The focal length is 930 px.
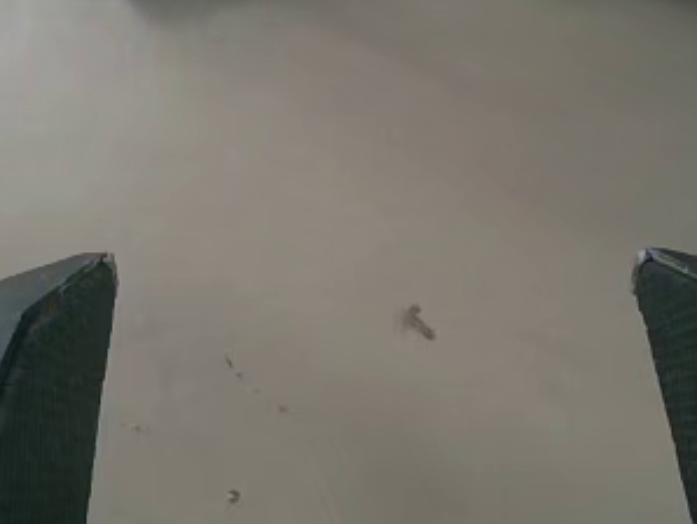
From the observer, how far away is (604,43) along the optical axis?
0.251 m

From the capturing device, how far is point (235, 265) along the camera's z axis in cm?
18.5

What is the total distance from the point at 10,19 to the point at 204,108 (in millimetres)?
54

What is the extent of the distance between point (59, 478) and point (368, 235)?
125mm

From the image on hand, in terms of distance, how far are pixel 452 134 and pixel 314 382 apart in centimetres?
7.7

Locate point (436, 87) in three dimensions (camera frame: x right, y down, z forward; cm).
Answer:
(2.1, -4.3, 22.8)

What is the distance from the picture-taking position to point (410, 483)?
16.3 centimetres

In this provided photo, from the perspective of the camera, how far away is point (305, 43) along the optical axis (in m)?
0.229

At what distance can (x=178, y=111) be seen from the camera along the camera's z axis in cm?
20.8

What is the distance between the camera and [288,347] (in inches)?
6.95

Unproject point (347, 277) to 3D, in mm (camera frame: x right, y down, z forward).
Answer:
(-1, 3, 190)

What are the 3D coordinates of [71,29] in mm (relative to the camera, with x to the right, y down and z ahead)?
(-67, -56, 218)

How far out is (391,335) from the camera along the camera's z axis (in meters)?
0.183

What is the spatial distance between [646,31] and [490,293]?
4.26 inches

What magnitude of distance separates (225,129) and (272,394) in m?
0.067

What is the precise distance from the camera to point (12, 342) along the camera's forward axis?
7.2 centimetres

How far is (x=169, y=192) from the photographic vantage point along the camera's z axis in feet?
0.634
